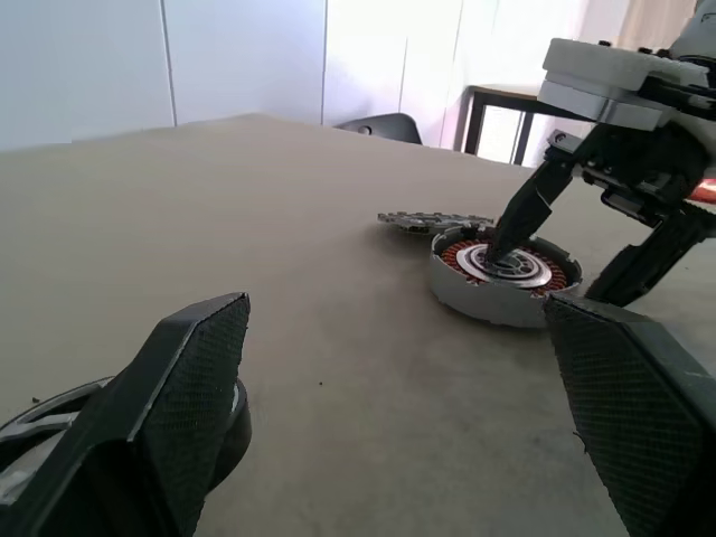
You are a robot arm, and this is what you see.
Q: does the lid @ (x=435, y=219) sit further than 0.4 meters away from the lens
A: No.
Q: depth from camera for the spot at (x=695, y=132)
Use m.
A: 0.200 meters.
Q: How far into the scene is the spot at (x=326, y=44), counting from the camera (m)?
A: 0.924 meters.
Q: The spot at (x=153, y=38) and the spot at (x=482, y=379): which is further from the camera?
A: The spot at (x=153, y=38).
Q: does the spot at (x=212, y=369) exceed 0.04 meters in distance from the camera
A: Yes.
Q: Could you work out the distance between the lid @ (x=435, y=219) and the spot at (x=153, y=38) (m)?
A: 0.585 meters.
